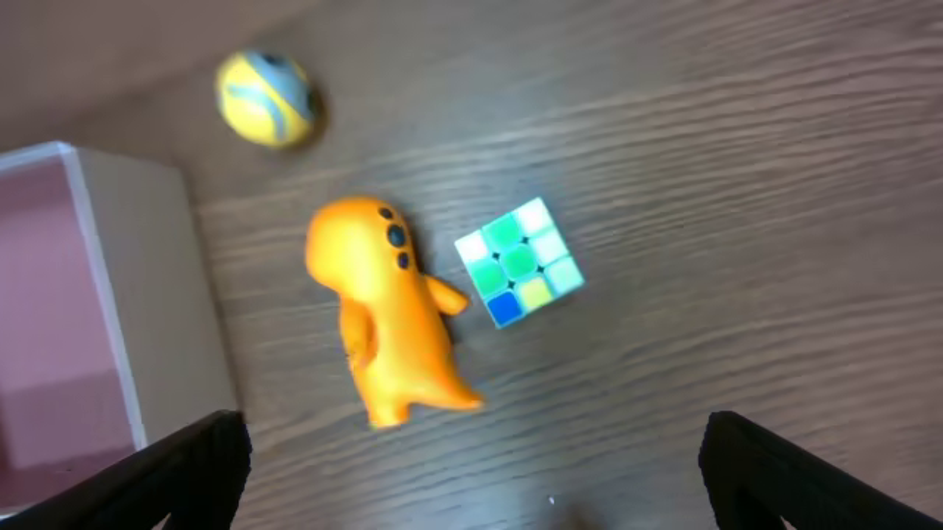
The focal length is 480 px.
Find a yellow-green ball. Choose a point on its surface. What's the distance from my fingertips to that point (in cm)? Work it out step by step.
Where the fingertips would meet: at (466, 438), depth ≈ 9.5 cm
Yellow-green ball: at (263, 90), depth ≈ 27.8 cm
Forward = object depth - fingertip depth = 27.8 - 9.5 = 18.3 cm
Right of the fingertips ≈ -11.9 cm
Down from the fingertips ≈ -13.6 cm
Total distance = √(forward² + right² + down²) = √(18.3² + (-11.9)² + (-13.6)²) = 25.7 cm
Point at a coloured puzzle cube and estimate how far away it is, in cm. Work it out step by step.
Location: (519, 262)
Opposite edges: (476, 285), (562, 240)
Apparent size = √((562 - 476)² + (285 - 240)²) = 97 px
Real size ≈ 5.4 cm
Distance from the camera = focal length · real size / apparent size = 480 · 5.4 / 97 = 26.7 cm
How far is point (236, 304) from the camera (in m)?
0.34
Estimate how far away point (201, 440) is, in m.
0.08
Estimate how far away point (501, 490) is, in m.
0.33
